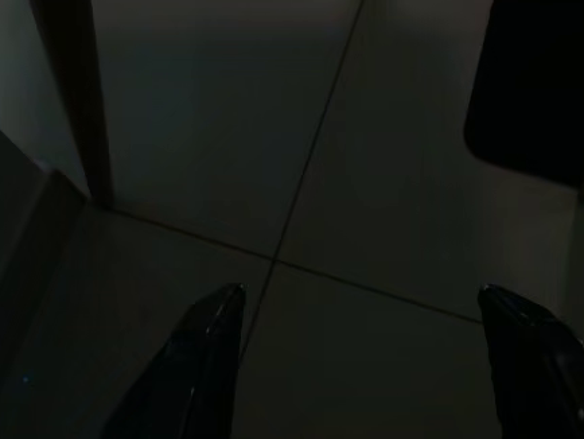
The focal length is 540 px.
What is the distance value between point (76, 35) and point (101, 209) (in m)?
0.34

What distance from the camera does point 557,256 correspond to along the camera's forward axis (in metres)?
0.76

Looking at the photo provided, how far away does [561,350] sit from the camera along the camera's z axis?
7.9 centimetres

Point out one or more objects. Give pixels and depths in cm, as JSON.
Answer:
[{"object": "table leg", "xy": [61, 51], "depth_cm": 51.7}]

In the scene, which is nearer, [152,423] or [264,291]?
[152,423]

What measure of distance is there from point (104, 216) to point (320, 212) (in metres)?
0.31

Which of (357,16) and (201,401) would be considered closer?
(201,401)

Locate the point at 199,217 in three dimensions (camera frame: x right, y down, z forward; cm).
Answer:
(-13.2, -0.3, 78.8)

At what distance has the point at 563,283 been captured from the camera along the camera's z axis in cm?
74.4

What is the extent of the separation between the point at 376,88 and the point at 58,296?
561mm

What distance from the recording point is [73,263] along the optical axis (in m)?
0.78

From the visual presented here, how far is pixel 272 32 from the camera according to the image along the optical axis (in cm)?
89.4

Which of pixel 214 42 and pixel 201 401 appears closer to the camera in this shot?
pixel 201 401

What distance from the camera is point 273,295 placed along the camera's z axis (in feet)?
2.44

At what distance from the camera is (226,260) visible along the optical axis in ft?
2.52

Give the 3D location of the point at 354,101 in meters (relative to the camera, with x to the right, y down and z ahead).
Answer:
(0.098, -0.184, 0.850)

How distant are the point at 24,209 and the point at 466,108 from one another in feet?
2.11

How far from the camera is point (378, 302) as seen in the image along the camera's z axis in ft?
2.41
